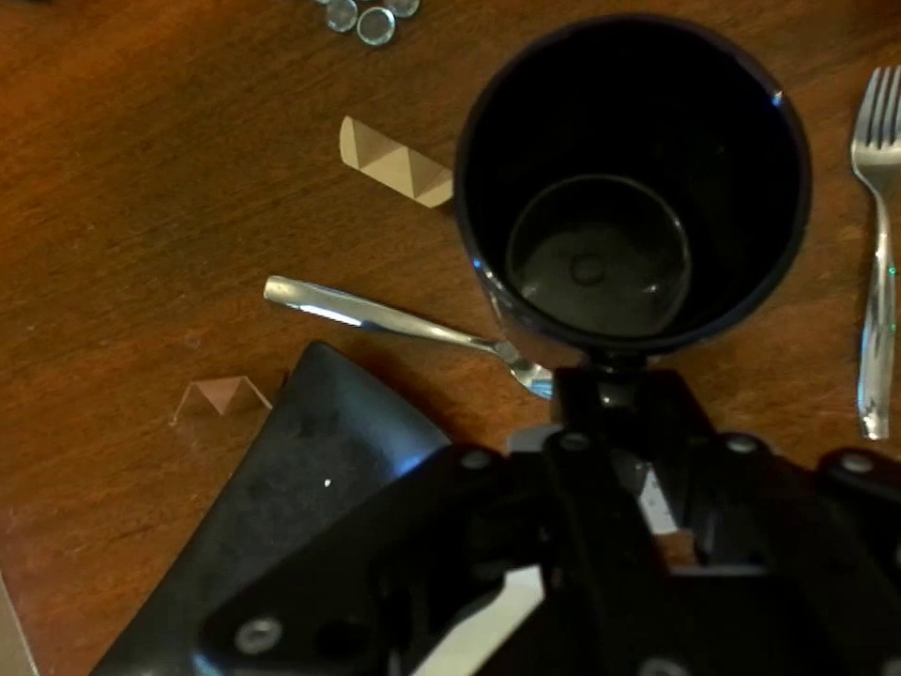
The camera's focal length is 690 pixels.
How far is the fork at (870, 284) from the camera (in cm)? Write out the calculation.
Physical size ≈ 17.7 cm
Endpoints: (862, 433), (884, 68)
Apparent size = √((884 - 862)² + (433 - 68)²) = 366 px
Depth = focal length · physical size / apparent size = 690 · 17.7 / 366 = 33.4 cm
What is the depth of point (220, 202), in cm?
40.2
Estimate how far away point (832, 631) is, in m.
0.075
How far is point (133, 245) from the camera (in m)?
0.413
